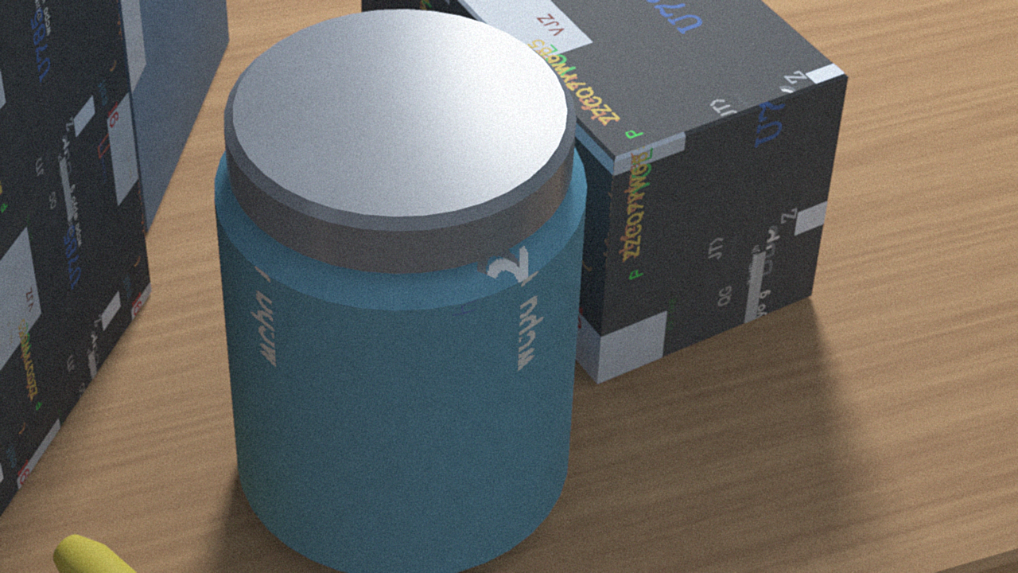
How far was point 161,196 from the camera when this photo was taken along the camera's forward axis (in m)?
0.58

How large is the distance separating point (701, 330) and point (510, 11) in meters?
0.09

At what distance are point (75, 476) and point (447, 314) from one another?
12.7cm

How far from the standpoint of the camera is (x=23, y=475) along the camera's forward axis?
1.644 ft

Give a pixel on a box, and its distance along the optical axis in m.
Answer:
(683, 161), 0.495 m

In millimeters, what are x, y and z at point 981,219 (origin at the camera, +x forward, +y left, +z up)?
(582, -128, 18)

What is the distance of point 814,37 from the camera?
2.104 feet

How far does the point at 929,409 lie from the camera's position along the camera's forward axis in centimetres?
52.9

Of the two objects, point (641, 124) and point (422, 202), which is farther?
point (641, 124)

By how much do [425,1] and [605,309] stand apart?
9.4cm

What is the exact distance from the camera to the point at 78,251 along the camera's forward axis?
1.645ft

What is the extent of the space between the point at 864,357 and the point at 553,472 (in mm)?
101

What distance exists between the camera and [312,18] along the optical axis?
2.104 feet

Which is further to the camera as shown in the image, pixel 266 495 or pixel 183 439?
pixel 183 439

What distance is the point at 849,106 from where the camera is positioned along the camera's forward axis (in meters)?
0.62

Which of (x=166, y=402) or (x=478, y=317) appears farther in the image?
(x=166, y=402)

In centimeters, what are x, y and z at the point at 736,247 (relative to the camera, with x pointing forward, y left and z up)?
(52.7, -5.6, 0.9)

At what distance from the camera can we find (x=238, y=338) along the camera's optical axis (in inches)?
17.85
